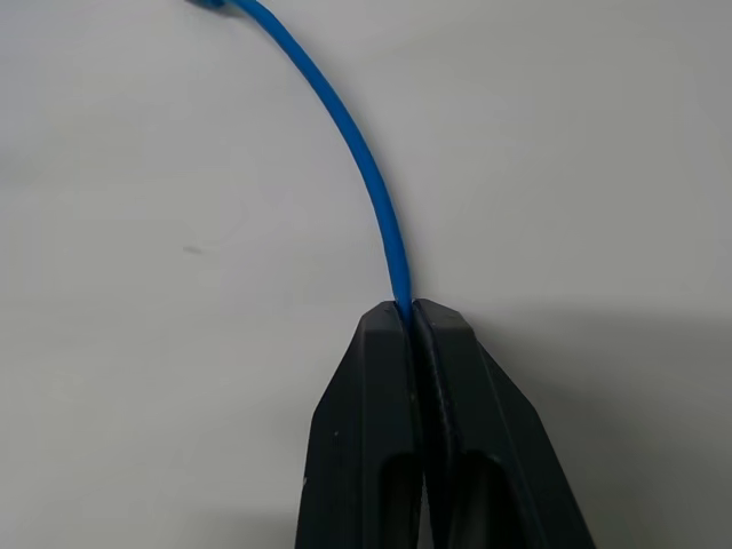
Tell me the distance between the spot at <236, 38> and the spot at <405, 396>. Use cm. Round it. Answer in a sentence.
In the real scene, the spot at <236, 38> and the spot at <405, 396> are separated by 13cm, point to point.

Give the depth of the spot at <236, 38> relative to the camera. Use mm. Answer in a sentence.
Looking through the camera, the spot at <236, 38> is about 139mm away.

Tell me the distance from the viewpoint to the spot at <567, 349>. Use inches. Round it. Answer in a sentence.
The z-distance from the camera to the spot at <567, 349> is 4in.

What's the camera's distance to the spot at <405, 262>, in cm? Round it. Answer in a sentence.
The spot at <405, 262> has a depth from the camera of 10cm.

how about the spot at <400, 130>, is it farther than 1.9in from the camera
yes

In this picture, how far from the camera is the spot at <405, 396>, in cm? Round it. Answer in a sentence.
Looking through the camera, the spot at <405, 396> is about 7cm away.

